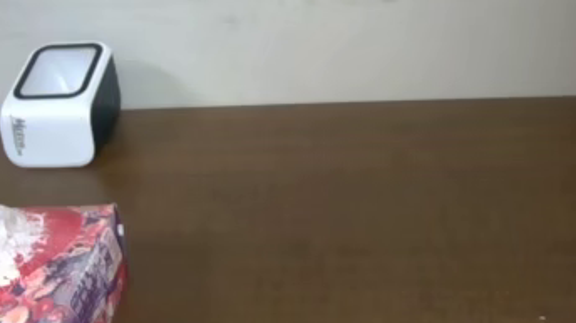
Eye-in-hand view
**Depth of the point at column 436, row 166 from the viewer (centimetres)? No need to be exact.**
49 cm.

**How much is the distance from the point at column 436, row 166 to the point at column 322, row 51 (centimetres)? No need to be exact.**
20 cm.

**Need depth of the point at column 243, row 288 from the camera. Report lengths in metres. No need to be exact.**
0.36 m.

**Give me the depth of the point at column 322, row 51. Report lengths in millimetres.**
602 mm.

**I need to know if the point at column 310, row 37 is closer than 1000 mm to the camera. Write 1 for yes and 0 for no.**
1

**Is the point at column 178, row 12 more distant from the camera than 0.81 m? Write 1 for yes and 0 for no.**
0

